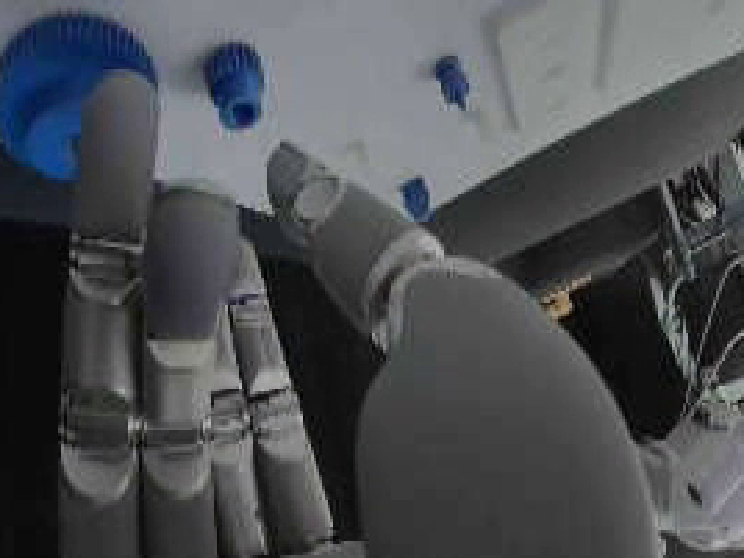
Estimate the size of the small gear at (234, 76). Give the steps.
Actual size ≈ 2.7 cm
Edges: (224, 44), (251, 126)
Size in pixels = √((251 − 224)² + (126 − 44)²) = 86 px
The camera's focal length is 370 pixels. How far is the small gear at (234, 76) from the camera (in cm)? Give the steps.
Distance from the camera = focal length × actual size / size in pixels = 370 × 2.7 / 86 = 11.6 cm
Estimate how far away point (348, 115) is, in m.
0.17
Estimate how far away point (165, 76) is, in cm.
11.8
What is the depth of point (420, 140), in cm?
21.4
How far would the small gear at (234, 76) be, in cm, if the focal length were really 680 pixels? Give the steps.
Distance from the camera = focal length × actual size / size in pixels = 680 × 2.7 / 86 = 21.3 cm
